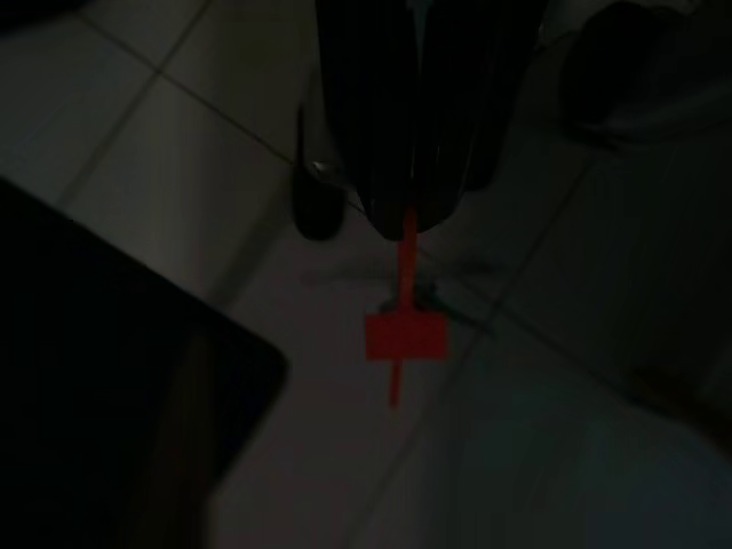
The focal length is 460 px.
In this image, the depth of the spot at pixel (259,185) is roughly 675 mm.
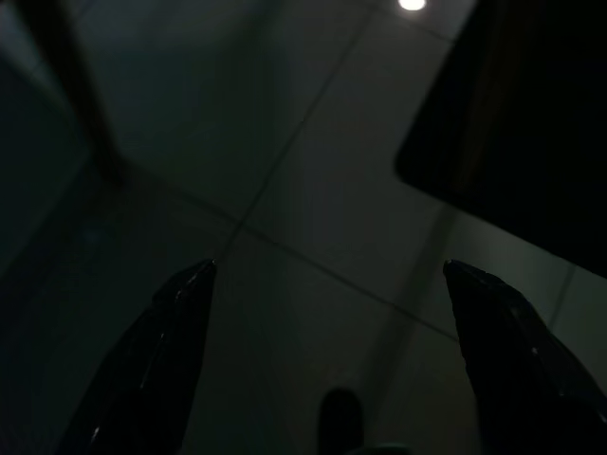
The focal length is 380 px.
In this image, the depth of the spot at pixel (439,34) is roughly 888 mm.
